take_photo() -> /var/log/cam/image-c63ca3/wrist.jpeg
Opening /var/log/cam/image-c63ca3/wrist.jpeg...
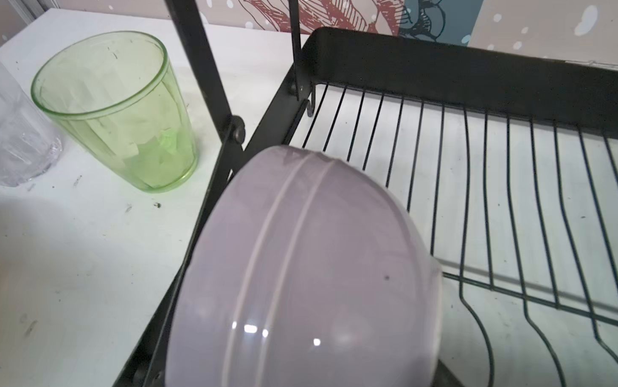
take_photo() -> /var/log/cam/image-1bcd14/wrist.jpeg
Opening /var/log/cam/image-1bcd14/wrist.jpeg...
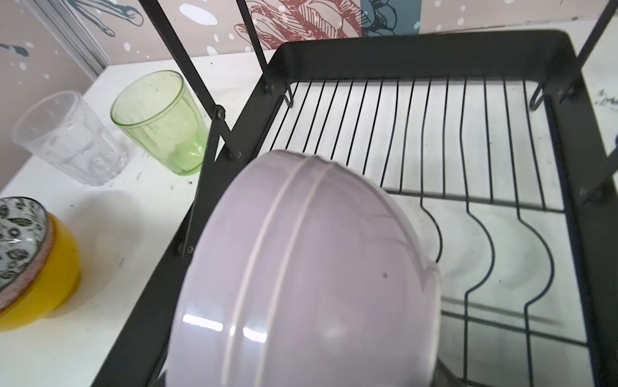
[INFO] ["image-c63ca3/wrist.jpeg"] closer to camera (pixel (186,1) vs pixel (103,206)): Pixel (186,1).
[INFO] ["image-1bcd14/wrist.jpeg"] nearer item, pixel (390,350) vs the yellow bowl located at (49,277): Pixel (390,350).
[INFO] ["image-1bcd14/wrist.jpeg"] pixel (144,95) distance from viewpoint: 33.4 cm.
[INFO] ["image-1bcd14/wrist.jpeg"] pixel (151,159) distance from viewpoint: 39.3 cm.
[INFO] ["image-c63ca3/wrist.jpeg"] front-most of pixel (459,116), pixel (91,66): Pixel (91,66).
